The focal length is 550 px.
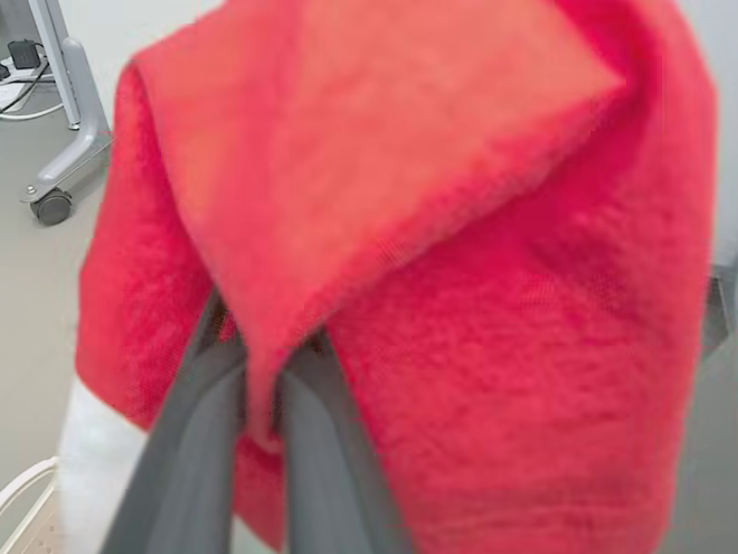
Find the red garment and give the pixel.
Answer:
(437,236)

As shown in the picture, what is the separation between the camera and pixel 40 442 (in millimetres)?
562

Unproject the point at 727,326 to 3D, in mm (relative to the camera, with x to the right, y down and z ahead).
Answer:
(402, 55, 698)

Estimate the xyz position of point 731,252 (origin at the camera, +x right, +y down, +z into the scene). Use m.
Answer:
(0.408, -0.029, 0.696)

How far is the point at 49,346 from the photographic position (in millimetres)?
650

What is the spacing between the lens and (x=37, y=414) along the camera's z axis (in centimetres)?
58.4

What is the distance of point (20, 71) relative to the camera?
1.152 meters

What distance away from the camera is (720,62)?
55.9 cm

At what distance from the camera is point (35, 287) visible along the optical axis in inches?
28.12

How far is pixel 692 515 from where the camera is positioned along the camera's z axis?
0.391 m

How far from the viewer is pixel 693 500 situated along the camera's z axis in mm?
398
